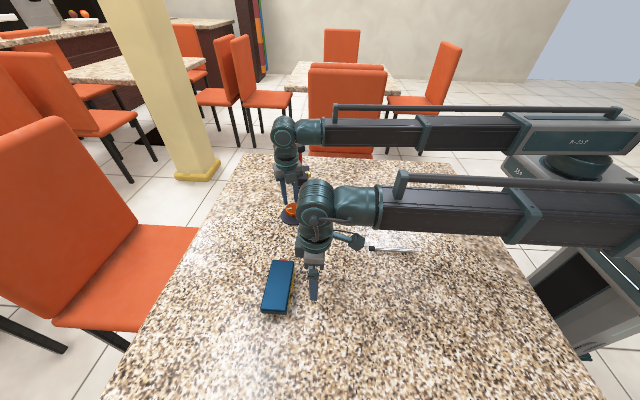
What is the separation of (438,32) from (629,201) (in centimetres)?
537.2

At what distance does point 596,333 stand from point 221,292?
1.172 meters

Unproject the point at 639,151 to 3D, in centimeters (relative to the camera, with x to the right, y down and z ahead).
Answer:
(374.0, -56.8, 270.1)

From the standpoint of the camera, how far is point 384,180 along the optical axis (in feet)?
3.046

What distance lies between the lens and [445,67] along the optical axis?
6.675ft

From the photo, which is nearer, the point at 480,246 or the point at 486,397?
the point at 486,397

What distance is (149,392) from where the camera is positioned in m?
0.424

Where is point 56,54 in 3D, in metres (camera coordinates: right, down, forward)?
(-2.684, -1.482, 2.351)

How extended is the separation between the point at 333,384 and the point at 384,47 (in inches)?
214.30

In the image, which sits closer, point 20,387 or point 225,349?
point 225,349

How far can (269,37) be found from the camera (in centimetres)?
454.4

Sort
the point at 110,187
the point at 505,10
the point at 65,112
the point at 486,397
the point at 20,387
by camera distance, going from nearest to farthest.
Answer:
the point at 486,397 → the point at 110,187 → the point at 20,387 → the point at 65,112 → the point at 505,10

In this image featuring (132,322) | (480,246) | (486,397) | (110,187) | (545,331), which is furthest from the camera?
(110,187)

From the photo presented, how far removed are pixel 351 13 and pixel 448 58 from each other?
3182mm

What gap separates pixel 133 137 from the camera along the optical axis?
270.4 cm

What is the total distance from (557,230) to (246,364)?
0.591 meters

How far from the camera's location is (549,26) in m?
4.187

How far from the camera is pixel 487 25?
4.228 m

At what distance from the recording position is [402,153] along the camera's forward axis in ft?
8.382

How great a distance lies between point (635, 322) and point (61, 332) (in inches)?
90.52

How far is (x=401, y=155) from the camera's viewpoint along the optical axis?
2.522 m

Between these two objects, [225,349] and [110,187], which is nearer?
[225,349]

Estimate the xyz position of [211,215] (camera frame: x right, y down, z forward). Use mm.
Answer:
(-359, 51, 763)
